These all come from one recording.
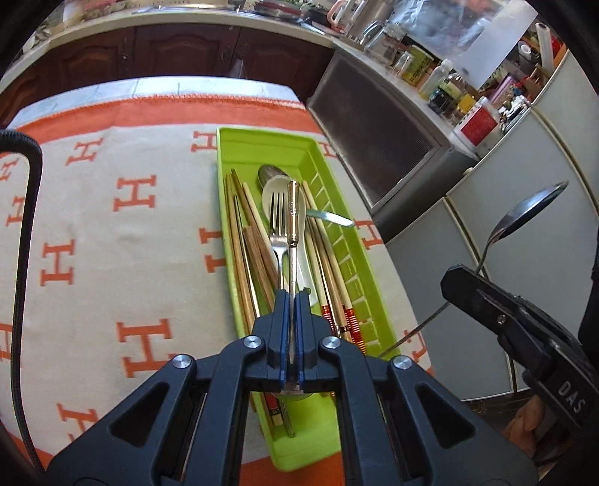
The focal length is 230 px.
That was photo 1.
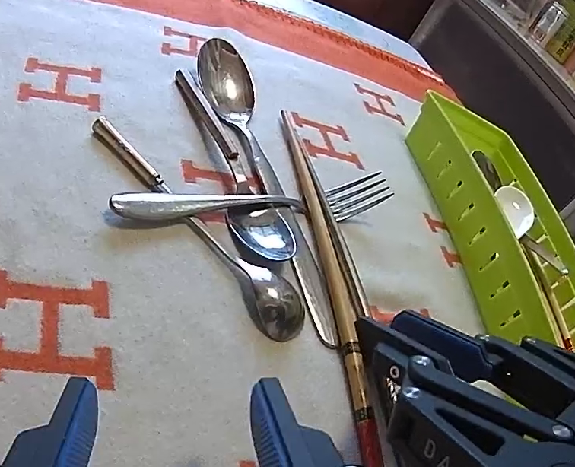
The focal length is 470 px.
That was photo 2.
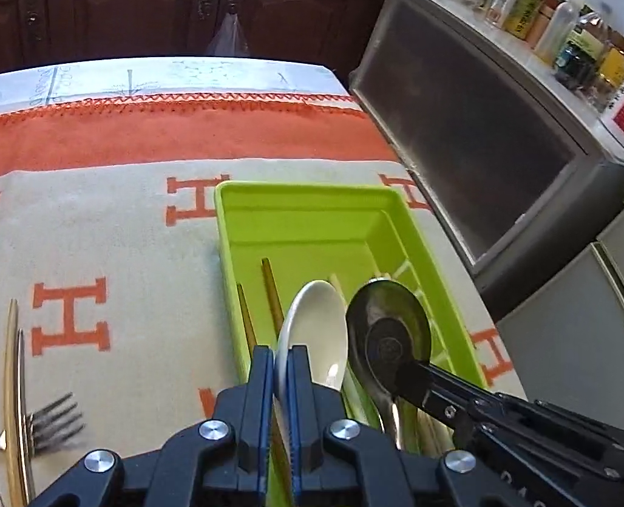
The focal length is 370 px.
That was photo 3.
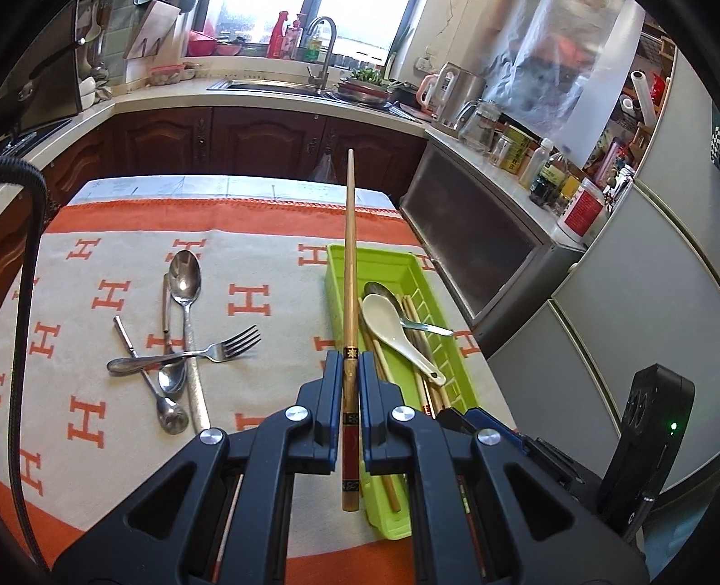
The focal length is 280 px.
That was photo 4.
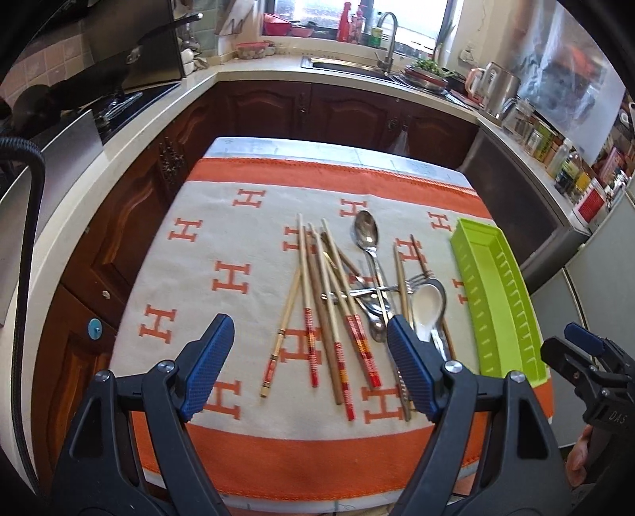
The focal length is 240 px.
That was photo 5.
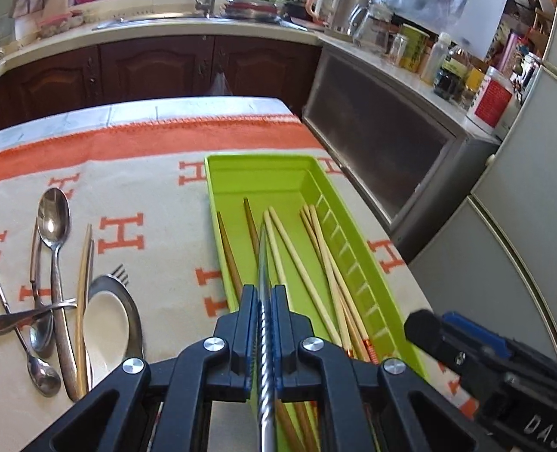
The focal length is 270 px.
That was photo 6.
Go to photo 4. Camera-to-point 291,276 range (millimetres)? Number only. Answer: 330
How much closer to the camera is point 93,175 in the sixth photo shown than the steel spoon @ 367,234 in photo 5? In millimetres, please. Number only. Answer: 97
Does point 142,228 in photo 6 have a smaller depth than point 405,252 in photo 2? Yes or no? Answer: yes
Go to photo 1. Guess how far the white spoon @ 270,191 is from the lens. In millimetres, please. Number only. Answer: 218
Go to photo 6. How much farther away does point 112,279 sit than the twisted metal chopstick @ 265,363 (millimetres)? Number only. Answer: 77
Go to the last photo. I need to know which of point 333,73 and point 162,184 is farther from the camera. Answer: point 333,73
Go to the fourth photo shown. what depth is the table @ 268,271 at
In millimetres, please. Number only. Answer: 324
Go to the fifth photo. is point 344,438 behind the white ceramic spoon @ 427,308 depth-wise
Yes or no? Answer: no
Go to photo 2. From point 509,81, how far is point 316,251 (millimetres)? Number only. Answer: 774
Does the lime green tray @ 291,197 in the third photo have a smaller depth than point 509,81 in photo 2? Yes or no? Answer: yes
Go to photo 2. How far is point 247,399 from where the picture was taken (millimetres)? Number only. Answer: 168
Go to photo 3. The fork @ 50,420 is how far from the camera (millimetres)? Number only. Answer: 134
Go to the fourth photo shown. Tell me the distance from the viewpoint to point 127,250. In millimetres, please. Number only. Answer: 268
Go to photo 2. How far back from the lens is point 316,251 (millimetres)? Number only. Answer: 238
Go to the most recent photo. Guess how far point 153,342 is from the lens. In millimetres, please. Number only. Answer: 162
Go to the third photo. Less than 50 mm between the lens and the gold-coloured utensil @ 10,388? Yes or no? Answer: no
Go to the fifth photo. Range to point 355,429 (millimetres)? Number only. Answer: 198
